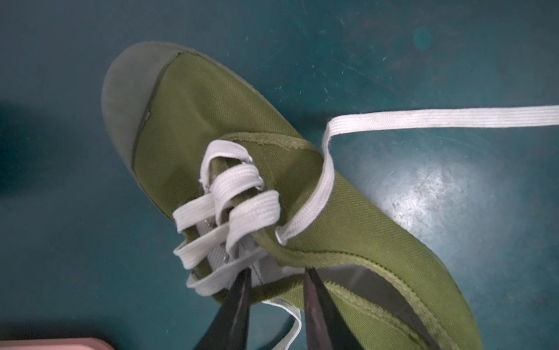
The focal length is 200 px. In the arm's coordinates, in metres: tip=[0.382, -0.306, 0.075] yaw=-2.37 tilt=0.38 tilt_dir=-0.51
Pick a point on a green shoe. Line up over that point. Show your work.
Green shoe: at (212, 110)
Spot straight below the gripper: (285, 228)
Offset right in the picture ~ -0.046 m
Offset up in the picture ~ 0.084 m
Picture right, in the arm's axes = (cos(yaw), sin(yaw)) = (cos(-2.37), sin(-2.37)) = (-0.717, -0.697)
Picture up, in the arm's axes = (-sin(yaw), cos(yaw)) = (0.697, -0.717)
Move = offset right * picture right + offset up * picture up = -0.046 * (-0.717, -0.697) + 0.084 * (0.697, -0.717) = (0.092, -0.028) m
New position = tip + move = (0.382, -0.306) + (0.092, -0.028) = (0.474, -0.334) m
Distance to move = sqrt(0.092**2 + (-0.028)**2) = 0.096 m
Lined up before the move (within 0.02 m)? 0.096 >= 0.02, so no
